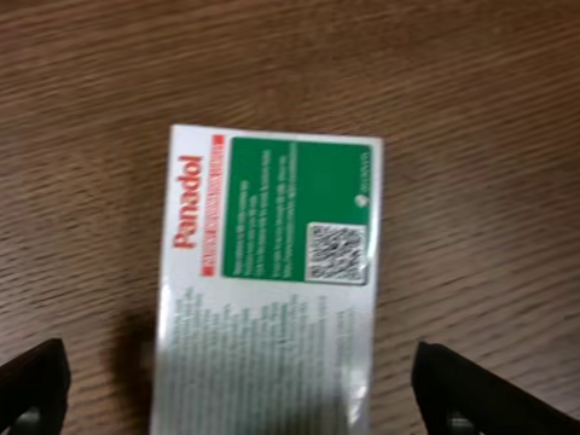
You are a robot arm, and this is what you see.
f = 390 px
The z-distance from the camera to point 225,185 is 9 cm.
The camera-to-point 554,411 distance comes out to 7 cm.
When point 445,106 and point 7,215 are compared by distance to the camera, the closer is point 7,215.
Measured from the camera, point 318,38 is 13 cm away.
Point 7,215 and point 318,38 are 11 cm apart.
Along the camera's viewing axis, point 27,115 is 11 cm out.
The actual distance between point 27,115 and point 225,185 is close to 7 cm.
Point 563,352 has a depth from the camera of 13 cm.
